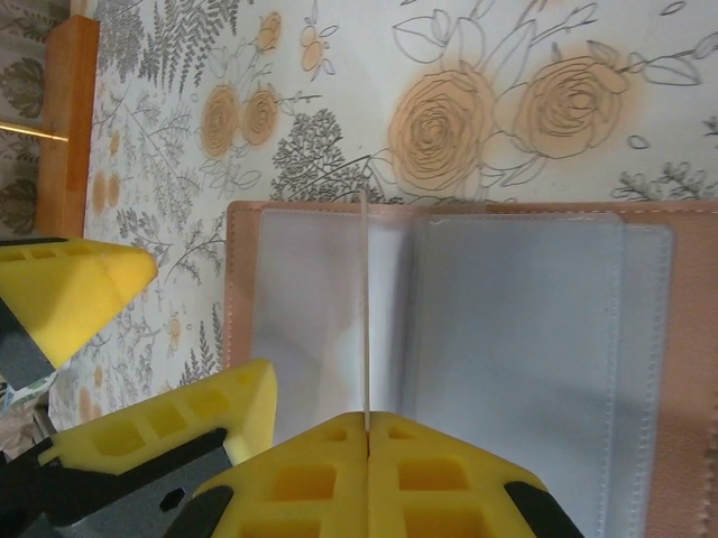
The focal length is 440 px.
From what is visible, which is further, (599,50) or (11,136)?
(11,136)

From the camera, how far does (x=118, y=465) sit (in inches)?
3.81

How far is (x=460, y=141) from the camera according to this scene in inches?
5.35

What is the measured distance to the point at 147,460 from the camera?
0.10 metres

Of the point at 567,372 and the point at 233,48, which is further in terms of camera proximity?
the point at 233,48

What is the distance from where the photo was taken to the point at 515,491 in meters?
0.06

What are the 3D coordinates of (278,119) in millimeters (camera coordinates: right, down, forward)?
(-39, -69, 202)

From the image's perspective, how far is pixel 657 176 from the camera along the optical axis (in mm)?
100

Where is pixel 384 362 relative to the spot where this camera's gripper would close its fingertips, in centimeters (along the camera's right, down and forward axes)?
(0.6, -0.5, 5.0)

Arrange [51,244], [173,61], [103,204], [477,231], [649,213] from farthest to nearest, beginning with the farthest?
[103,204], [173,61], [51,244], [477,231], [649,213]

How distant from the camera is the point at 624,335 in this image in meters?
0.10

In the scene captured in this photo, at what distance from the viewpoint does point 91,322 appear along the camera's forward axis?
0.20 metres

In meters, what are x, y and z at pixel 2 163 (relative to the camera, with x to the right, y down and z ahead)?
(-0.428, -0.126, 0.516)

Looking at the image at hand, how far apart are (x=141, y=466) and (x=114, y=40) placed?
15.43 inches

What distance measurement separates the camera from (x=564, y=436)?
11.3 centimetres

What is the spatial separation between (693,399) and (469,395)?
54 millimetres

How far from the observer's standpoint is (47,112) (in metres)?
0.46

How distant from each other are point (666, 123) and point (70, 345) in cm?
23.0

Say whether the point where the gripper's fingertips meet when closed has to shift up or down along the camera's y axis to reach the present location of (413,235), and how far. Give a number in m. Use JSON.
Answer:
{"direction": "up", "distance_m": 0.046}

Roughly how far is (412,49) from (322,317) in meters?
0.10

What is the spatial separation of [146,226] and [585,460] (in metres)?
0.30

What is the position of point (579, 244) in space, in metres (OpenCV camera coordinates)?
(0.055, -0.006, 0.109)

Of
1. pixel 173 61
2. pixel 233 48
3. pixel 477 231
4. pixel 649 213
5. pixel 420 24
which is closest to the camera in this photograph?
pixel 649 213

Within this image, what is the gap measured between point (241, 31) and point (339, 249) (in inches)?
5.91

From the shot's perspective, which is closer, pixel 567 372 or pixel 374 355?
pixel 567 372

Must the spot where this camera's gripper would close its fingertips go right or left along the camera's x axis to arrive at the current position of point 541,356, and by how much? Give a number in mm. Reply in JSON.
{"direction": "right", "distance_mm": 46}

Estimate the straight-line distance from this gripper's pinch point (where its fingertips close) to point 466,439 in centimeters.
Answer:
4.9
